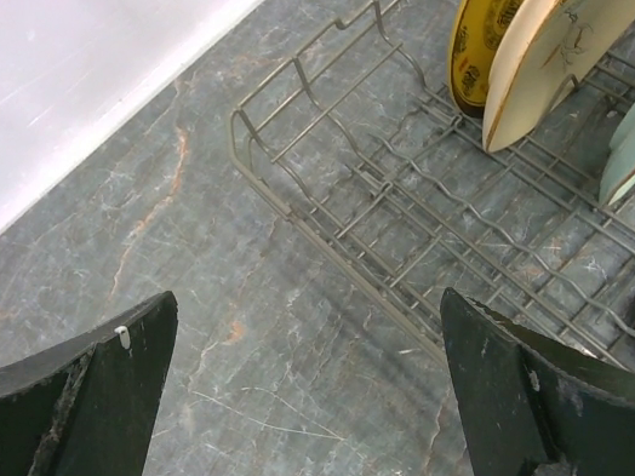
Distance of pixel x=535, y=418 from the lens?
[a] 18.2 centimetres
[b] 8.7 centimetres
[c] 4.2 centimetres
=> [b]
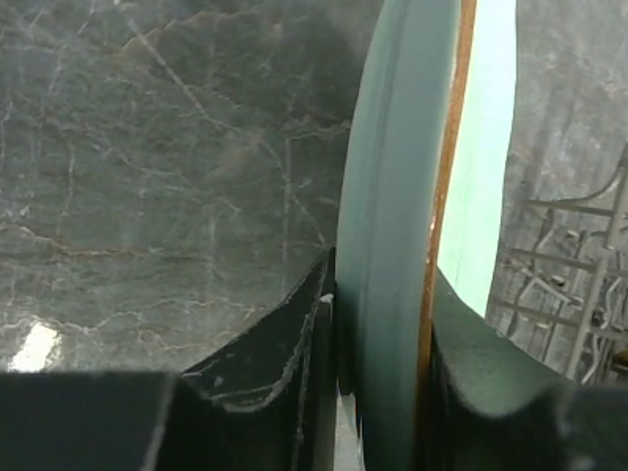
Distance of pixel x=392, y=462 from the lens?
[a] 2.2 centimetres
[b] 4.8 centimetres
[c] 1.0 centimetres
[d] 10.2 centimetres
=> [d]
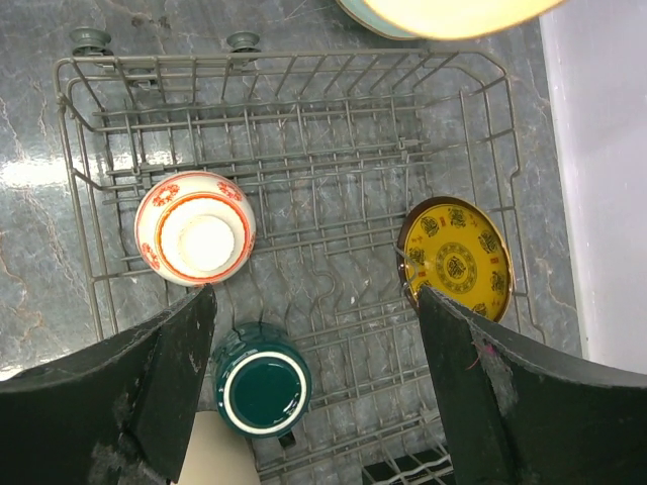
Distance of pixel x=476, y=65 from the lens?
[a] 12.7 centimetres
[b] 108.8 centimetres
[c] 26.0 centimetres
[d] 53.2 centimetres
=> [d]
